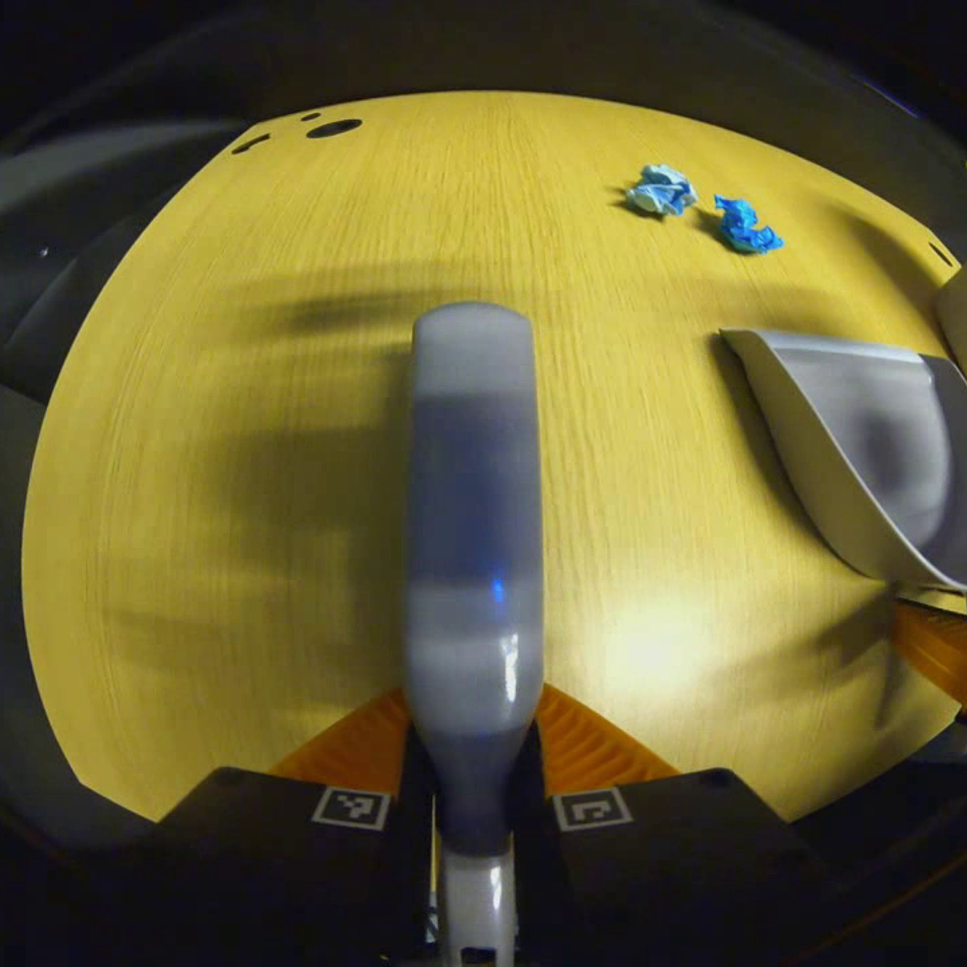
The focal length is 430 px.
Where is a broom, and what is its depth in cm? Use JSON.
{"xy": [474, 524], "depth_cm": 11.1}
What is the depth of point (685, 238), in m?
0.191
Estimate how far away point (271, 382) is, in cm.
16.4
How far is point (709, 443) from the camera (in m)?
0.165
